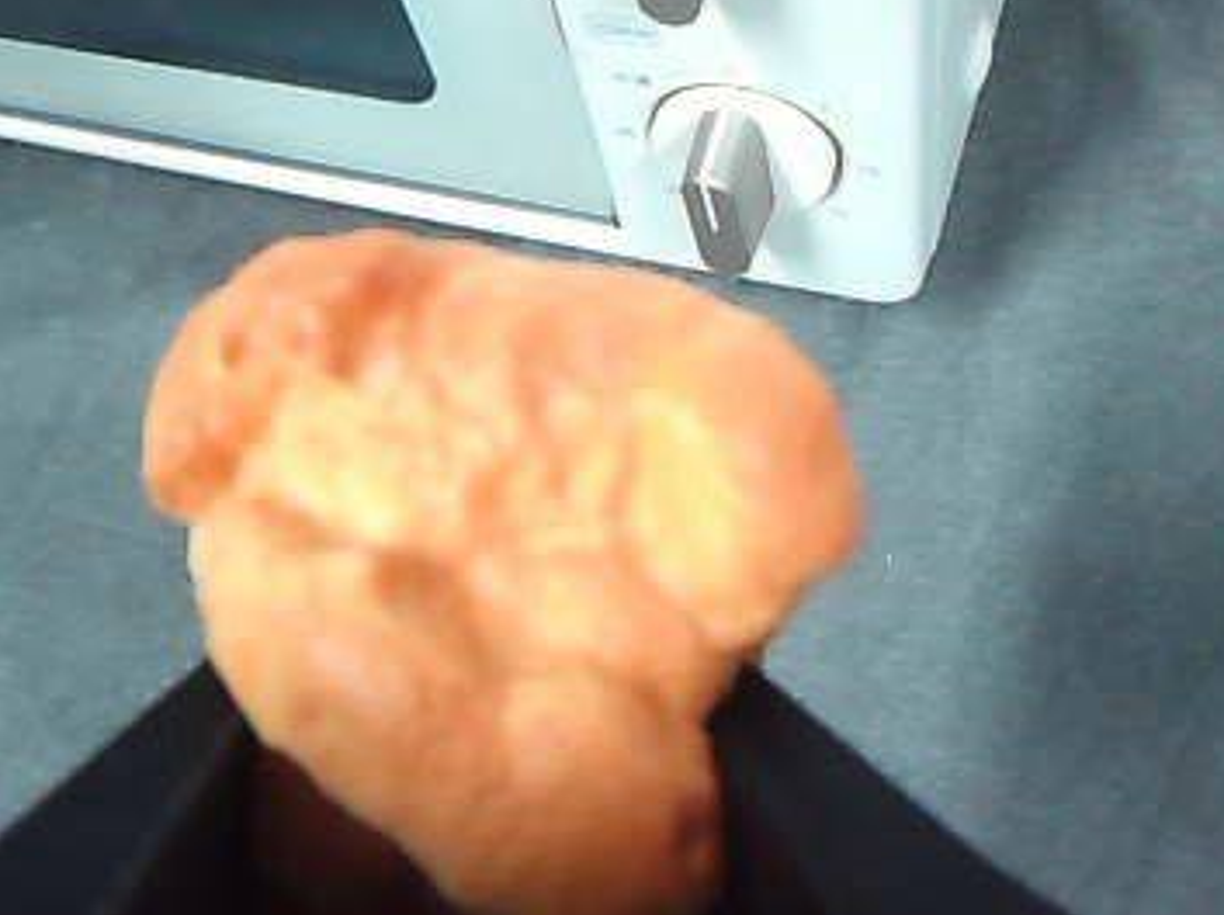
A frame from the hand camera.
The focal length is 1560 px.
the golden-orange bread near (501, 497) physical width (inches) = 1.7
